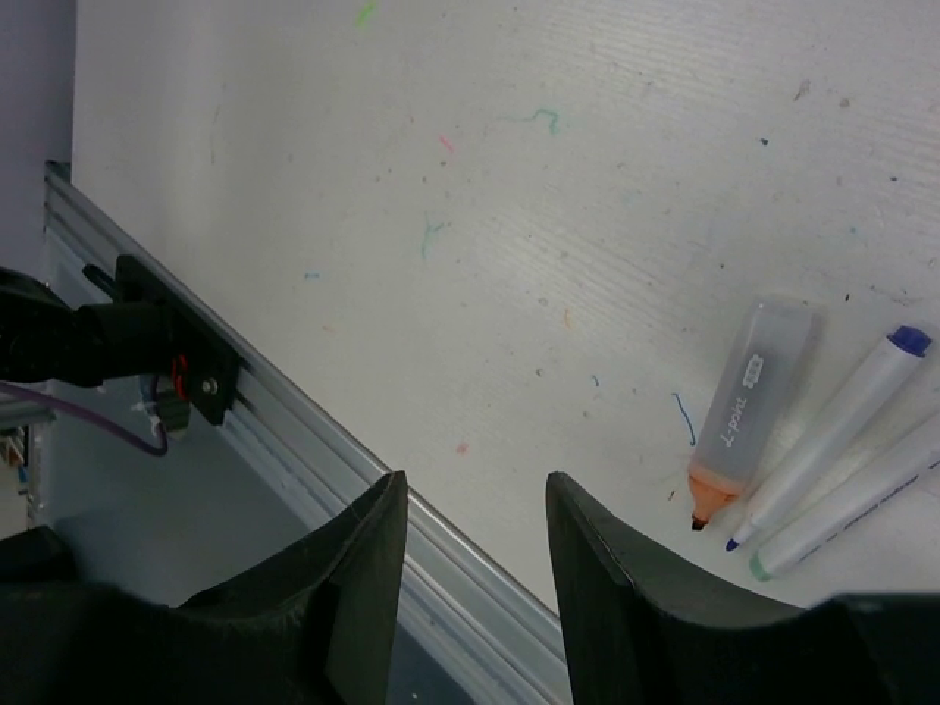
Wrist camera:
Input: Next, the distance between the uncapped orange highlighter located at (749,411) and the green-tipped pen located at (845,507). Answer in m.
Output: 0.047 metres or so.
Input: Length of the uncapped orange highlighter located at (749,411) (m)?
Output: I'd put the uncapped orange highlighter located at (749,411) at 0.098 metres.
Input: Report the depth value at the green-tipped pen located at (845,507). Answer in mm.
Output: 211 millimetres from the camera.
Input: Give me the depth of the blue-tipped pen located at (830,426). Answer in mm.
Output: Somewhere near 212 millimetres.
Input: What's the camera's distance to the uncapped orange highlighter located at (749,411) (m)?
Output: Roughly 0.222 metres.
